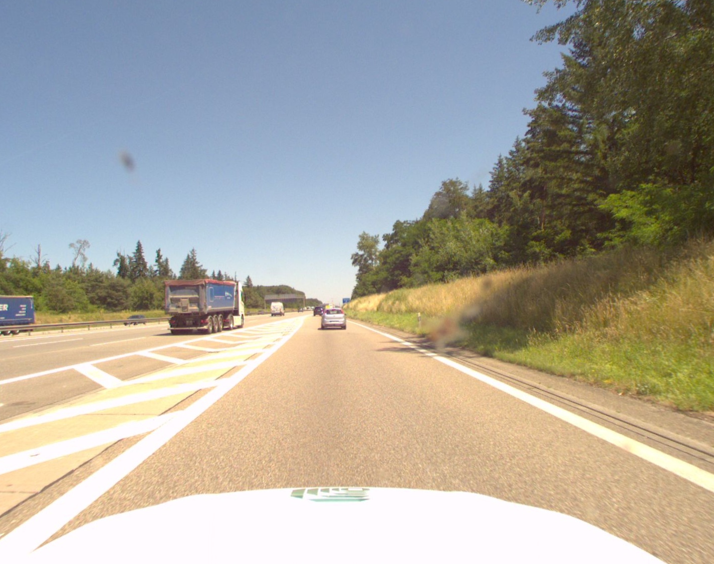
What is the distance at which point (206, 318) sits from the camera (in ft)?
94.2

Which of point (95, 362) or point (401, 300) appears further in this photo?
point (401, 300)

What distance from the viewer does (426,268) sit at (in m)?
55.1

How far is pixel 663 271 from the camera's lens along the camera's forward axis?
44.1 feet

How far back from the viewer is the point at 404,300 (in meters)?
44.6

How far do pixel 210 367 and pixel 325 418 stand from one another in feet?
22.4

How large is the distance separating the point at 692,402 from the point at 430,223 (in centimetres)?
6601

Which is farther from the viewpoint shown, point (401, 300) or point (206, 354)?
point (401, 300)

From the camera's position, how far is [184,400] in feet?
26.3

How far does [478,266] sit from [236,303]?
25.1 meters

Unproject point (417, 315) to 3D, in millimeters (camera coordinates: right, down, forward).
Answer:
(3897, 2270, 32805)

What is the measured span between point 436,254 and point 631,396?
5188 centimetres

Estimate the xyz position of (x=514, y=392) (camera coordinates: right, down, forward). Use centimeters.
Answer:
(265, 188, 843)

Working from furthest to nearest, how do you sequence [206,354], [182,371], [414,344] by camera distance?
[414,344] > [206,354] > [182,371]

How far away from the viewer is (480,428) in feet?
19.7

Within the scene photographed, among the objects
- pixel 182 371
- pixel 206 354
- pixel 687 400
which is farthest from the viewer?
pixel 206 354

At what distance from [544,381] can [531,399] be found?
1880 mm

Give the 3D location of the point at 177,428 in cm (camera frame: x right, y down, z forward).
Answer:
(-234, 188, 606)

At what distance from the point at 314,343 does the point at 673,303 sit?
1355cm

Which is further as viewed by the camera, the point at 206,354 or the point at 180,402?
the point at 206,354

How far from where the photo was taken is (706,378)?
744 centimetres

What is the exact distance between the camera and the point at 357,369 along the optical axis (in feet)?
39.2

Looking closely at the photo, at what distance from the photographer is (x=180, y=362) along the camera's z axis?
14040 millimetres
